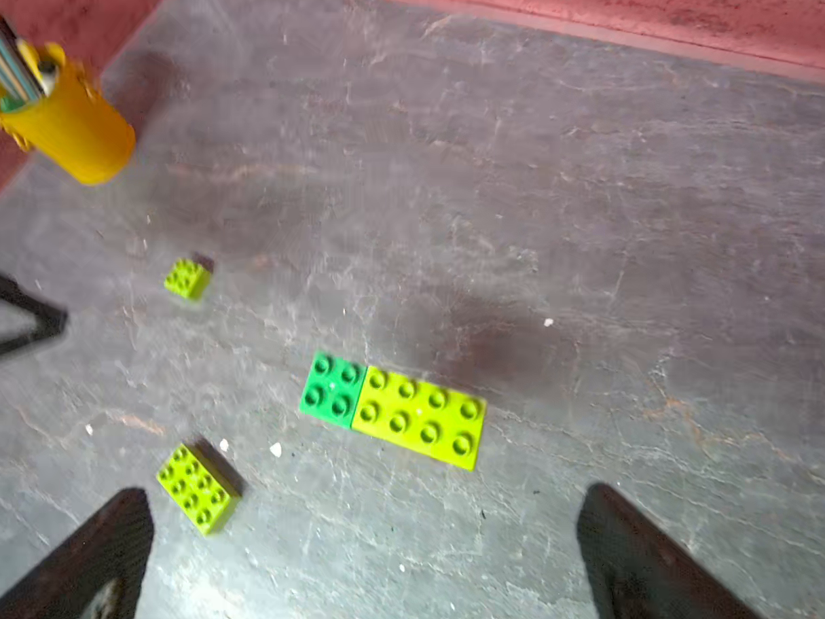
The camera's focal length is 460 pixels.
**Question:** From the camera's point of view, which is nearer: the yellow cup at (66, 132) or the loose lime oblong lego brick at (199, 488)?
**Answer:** the loose lime oblong lego brick

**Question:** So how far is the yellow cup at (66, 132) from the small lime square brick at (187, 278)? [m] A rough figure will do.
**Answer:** 0.22 m

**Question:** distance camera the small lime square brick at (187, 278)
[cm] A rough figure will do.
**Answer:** 45 cm

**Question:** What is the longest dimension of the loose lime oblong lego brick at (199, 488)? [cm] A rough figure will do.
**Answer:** 7 cm

